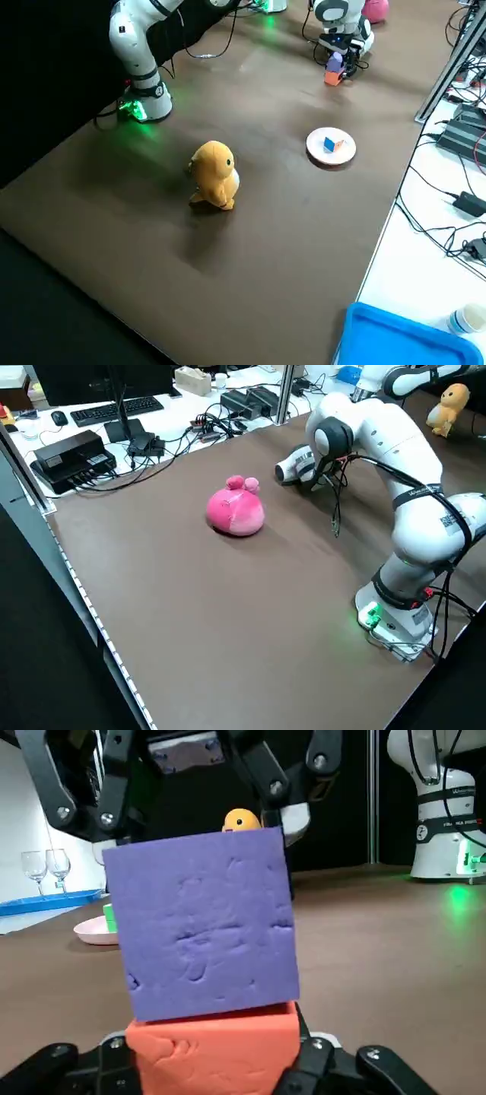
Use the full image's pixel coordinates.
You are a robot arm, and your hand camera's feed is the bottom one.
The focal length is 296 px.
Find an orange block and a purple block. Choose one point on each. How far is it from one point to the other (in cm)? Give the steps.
Orange block: pixel (213, 1053), depth ≈ 9.7 cm
Purple block: pixel (201, 928), depth ≈ 9.0 cm
Gap across the image ≈ 4.2 cm
Depth gap = 9.7 − 9.0 = 0.7 cm
Distance = √(gap across the image² + depth gap²) = √(4.2² + 0.7²) = 4.3 cm
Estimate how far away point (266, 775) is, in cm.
14.2
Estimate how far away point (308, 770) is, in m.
0.136
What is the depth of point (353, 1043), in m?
0.179
